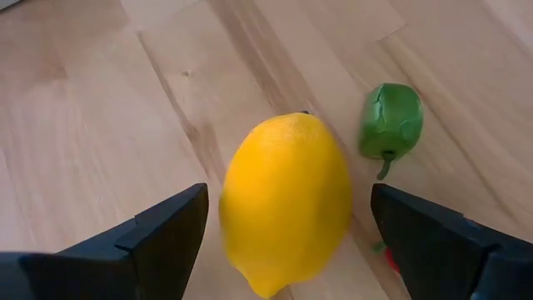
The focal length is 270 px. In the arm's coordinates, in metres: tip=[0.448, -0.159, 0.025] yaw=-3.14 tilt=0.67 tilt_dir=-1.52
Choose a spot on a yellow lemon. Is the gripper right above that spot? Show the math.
Yellow lemon: at (283, 200)
Where the gripper would land: (293, 200)
Offset right in the picture ≈ -0.004 m
Offset up in the picture ≈ -0.004 m
Picture right, in the arm's axes = (cos(yaw), sin(yaw)) = (cos(-3.14), sin(-3.14)) = (-1.000, -0.002)
Picture up, in the arm's axes = (-sin(yaw), cos(yaw)) = (0.002, -1.000)
Move = offset right × picture right + offset up × picture up = -0.004 × (-1.000, -0.002) + (-0.004) × (0.002, -1.000) = (0.004, 0.004) m
New position = tip + move = (0.448, -0.159) + (0.004, 0.004) = (0.452, -0.155) m
Distance to move = √(0.004² + 0.004²) = 0.006 m
Lined up (within 0.02 m)? 0.006 < 0.02, so yes
